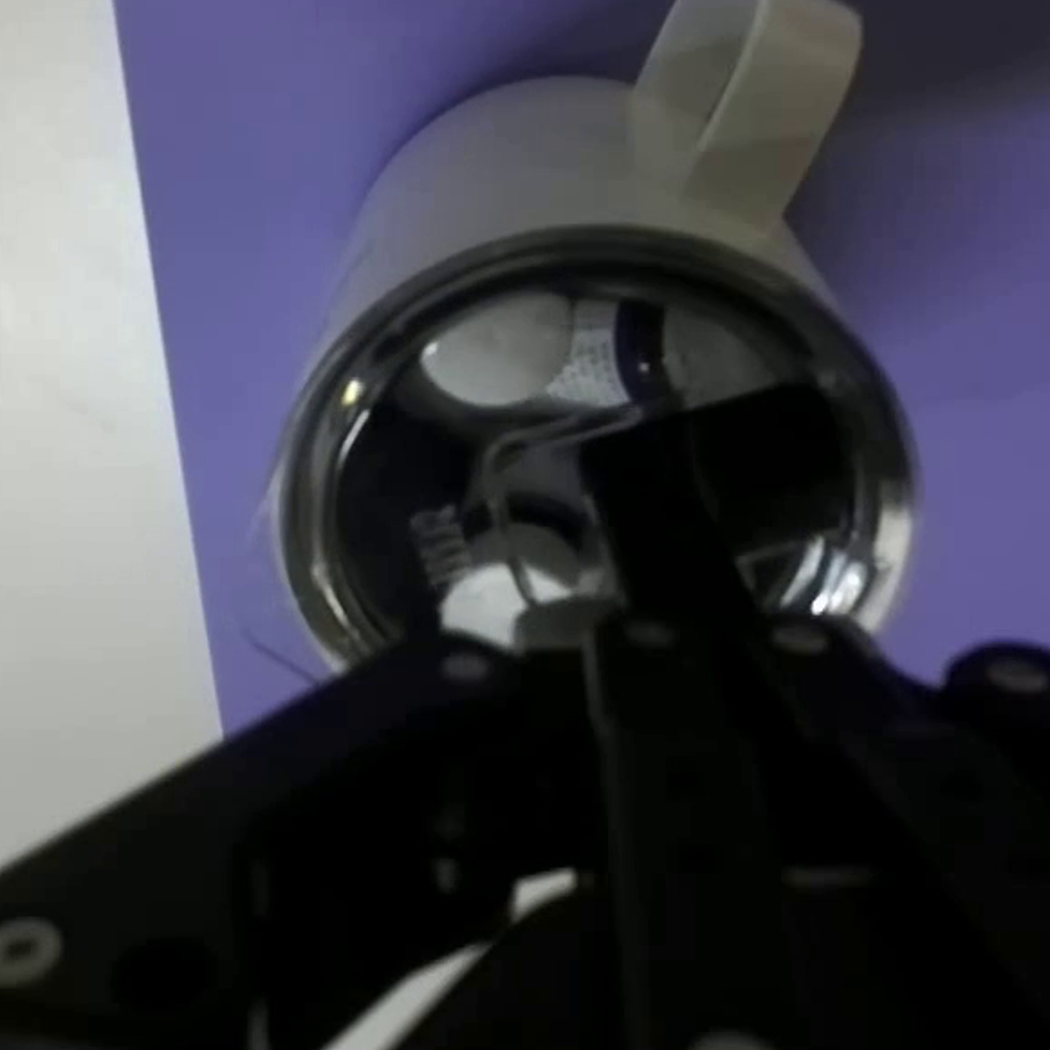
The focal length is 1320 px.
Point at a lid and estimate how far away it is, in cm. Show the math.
Pixel: (578, 332)
Edges: (280, 459), (901, 416)
Apparent size = √((901 - 280)² + (459 - 416)²) = 622 px
True size ≈ 8.0 cm
Distance from the camera = focal length × true size / apparent size = 1320 × 8.0 / 622 = 17.0 cm
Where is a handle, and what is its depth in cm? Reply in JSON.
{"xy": [746, 71], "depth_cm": 16.4}
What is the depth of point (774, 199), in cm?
17.0
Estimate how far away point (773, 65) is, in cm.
16.4
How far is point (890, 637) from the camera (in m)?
0.297
